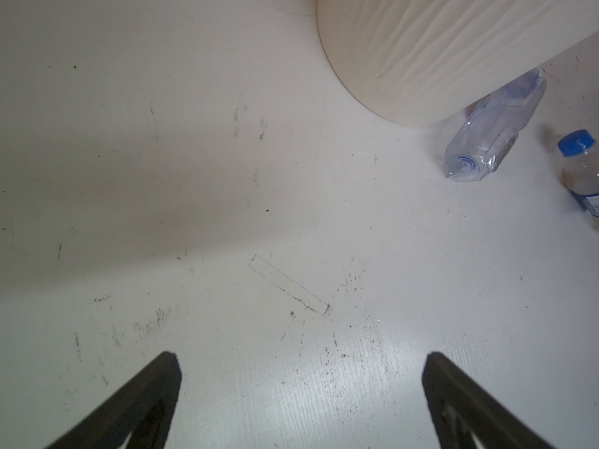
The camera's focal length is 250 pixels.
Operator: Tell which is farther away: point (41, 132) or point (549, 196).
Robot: point (549, 196)
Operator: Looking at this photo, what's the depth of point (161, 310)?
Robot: approximately 7.9 inches
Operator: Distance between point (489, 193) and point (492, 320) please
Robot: approximately 5.6 inches
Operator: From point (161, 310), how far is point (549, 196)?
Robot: approximately 19.1 inches
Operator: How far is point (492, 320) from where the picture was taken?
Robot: approximately 11.3 inches
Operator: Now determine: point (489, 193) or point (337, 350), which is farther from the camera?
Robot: point (489, 193)
